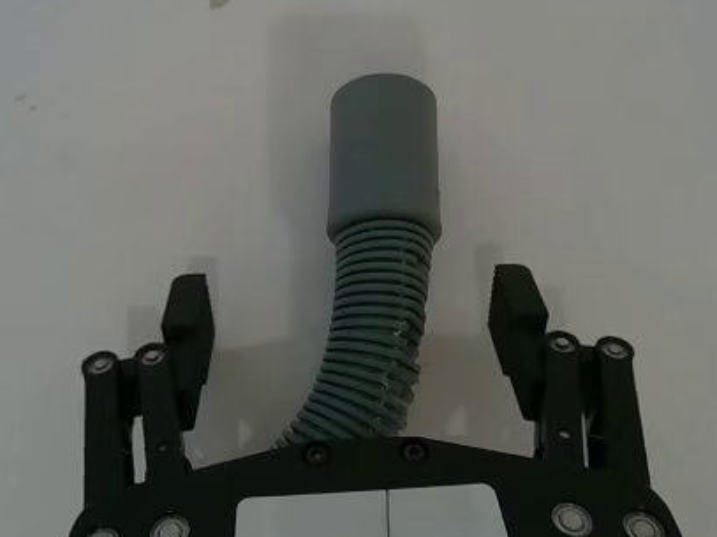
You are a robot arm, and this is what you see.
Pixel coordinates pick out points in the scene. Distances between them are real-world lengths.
Distance between point (575, 208) and point (222, 74) please
Roughly is fine.
10 cm
Let me check the distance from point (83, 205) to point (379, 178). Roughly is fine.
8 cm
What's the z-distance of point (575, 208) from the camera? Roughly is fine.
17 cm
